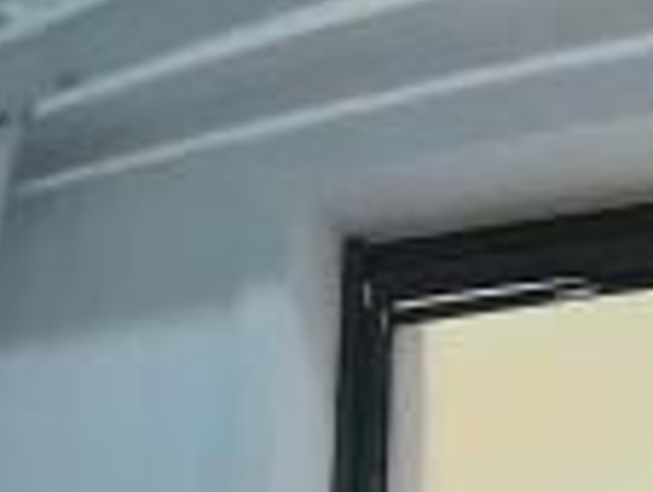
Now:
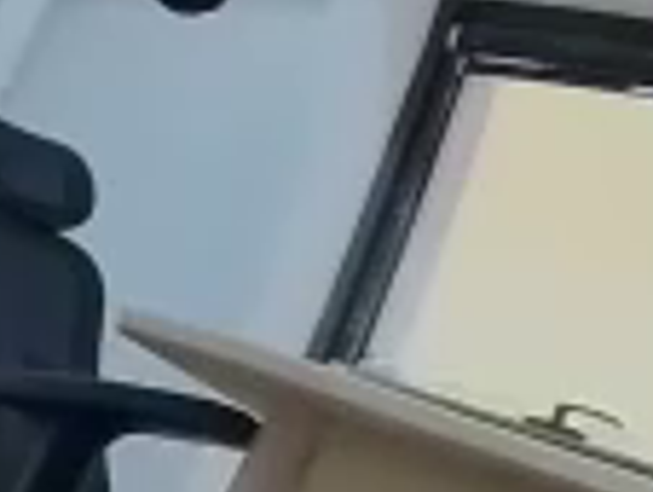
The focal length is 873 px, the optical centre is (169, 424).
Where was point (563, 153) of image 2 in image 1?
[511, 377]
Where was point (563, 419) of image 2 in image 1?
out of view
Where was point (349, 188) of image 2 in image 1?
[312, 486]
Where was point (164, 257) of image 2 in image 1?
out of view
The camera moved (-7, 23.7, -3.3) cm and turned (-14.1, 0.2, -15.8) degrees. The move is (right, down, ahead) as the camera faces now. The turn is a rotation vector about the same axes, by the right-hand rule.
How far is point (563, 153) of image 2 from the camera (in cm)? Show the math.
Same point in image 1: (511, 377)
Lens distortion: too large to triangulate
Depth ≈ 159.0 cm
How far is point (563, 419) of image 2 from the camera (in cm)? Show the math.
Same point in image 1: out of view, so can't triangulate
Depth ≈ 149.4 cm
